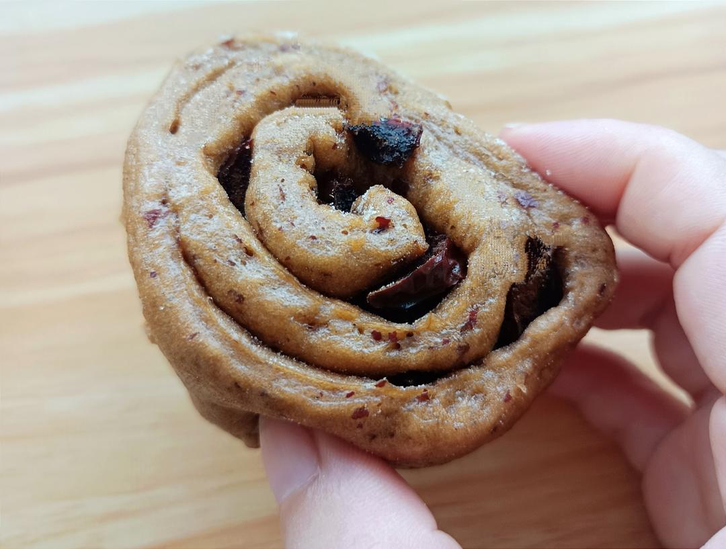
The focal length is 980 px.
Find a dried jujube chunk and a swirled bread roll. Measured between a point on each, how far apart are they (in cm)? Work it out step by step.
Dried jujube chunk: at (532, 291), depth ~ 15.8 cm
Swirled bread roll: at (348, 253), depth ~ 15.0 cm
Gap in the image plane ~ 3.0 cm
Depth gap = 15.8 - 15.0 = 0.8 cm
Distance = sqrt(gap in the image plane**2 + depth gap**2) = sqrt(3.0**2 + 0.8**2) = 3.1 cm
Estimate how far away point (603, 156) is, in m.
0.17
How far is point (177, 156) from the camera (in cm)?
15.6
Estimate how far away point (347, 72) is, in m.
0.17
